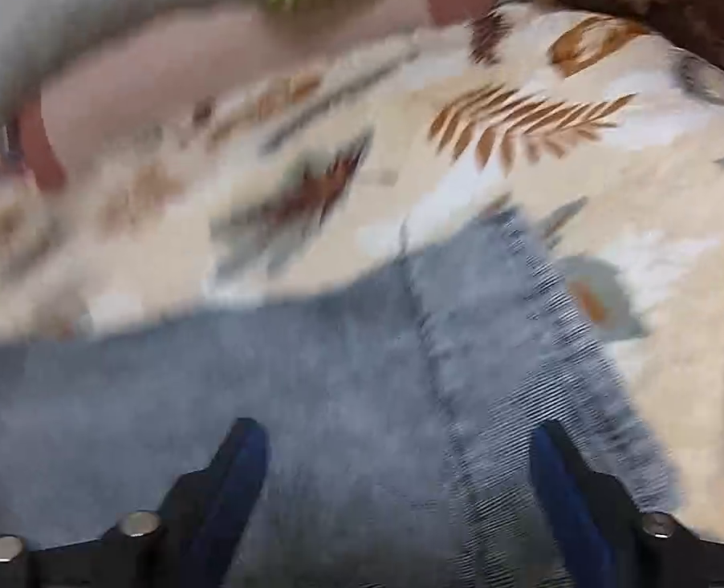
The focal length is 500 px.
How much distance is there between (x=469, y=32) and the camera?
0.55 m

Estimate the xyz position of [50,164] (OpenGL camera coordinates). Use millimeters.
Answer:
(-530, 218, -694)

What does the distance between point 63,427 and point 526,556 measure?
0.855 ft

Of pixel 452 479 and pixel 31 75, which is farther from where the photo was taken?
pixel 31 75

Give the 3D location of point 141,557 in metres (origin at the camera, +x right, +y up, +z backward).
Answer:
(-0.037, -0.043, -0.066)

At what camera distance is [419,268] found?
0.749 ft

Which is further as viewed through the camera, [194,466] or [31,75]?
[31,75]

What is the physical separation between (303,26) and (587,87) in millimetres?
421

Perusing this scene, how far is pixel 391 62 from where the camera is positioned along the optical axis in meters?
0.54

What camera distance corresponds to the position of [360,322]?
22.7 centimetres

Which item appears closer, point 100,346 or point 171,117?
point 100,346

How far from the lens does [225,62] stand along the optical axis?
2.090ft

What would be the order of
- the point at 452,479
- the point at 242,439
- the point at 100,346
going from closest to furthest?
the point at 242,439 < the point at 452,479 < the point at 100,346

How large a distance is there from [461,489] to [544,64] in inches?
16.19

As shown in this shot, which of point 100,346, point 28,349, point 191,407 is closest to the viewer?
point 191,407

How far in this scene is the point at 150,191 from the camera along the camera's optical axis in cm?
48.7

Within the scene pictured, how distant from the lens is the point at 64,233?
506 millimetres

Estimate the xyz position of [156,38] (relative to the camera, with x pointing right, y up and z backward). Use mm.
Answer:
(-312, 379, -618)

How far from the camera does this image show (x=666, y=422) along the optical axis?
0.15m

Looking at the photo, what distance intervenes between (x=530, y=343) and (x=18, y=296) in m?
0.50

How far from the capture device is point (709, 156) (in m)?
0.25

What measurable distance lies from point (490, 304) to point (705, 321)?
3.81 inches

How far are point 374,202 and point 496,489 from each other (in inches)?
8.66
